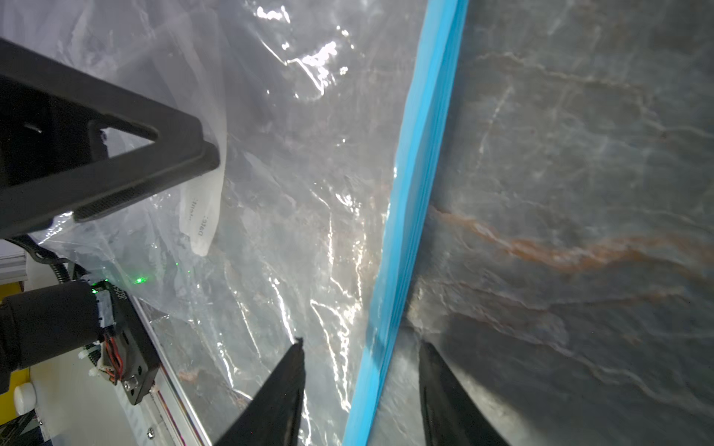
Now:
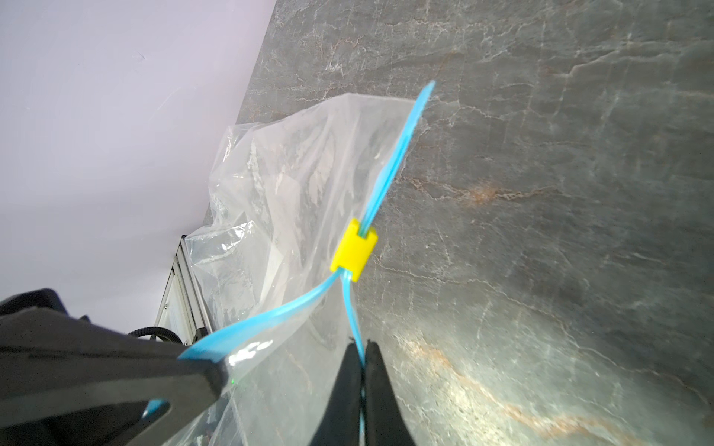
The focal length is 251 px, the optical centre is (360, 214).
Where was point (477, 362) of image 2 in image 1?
[475, 189]
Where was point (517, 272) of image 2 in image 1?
[572, 21]
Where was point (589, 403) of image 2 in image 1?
[657, 215]
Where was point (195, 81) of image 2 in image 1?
out of view
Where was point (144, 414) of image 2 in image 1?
moved
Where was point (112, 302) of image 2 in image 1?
out of view
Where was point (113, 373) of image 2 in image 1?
moved
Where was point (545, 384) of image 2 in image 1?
[586, 200]
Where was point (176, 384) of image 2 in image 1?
moved
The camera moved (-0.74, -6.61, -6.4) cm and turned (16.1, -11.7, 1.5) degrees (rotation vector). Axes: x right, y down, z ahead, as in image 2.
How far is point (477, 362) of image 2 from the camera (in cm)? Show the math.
Match in image 1: (475, 189)
Lens distortion: small, but non-square pixels can throw off triangulation
Depth: about 14.6 cm
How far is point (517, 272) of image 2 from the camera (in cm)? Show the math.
Match in image 1: (572, 21)
Lens distortion: small, but non-square pixels can throw off triangulation
Depth: about 13.9 cm
